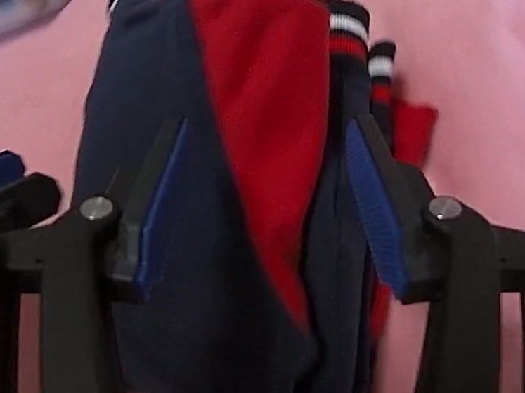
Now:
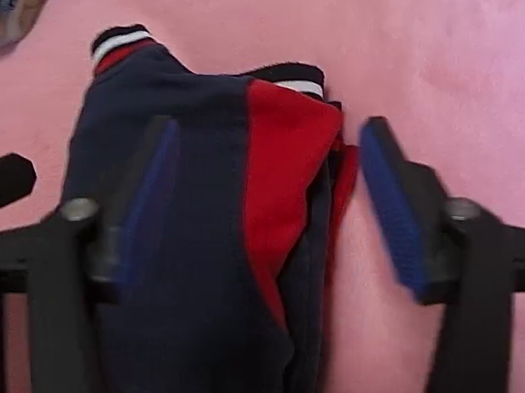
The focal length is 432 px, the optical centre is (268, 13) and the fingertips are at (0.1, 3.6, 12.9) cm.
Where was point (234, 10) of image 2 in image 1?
out of view
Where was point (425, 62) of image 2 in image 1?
[510, 11]
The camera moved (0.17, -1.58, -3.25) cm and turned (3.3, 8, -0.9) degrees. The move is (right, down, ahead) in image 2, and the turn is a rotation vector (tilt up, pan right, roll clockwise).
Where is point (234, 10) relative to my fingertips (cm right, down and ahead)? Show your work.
Match in image 1: out of view, so can't triangulate
Depth ~ 31.5 cm
Right of the camera = (x - centre x) * depth / focal length = (234 - 268) * 31.5 / 432 = -2.5 cm
Down from the camera = (y - centre y) * depth / focal length = (10 - 13) * 31.5 / 432 = -0.2 cm
From the fingertips = (right, down, depth) - fingertips = (-2.5, -0.2, 31.5) - (0.1, 3.6, 12.9) = (-2.6, -3.8, 18.6) cm
Between the fingers? no
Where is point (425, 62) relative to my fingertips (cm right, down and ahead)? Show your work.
Match in image 1: (510, 11)
Lens distortion: too large to triangulate
Depth ~ 23.4 cm
Right of the camera ~ 9.0 cm
Down from the camera ~ 2.8 cm
From the fingertips = (right, down, depth) - fingertips = (9.0, 2.8, 23.4) - (0.1, 3.6, 12.9) = (8.9, -0.8, 10.5) cm
Between the fingers? no
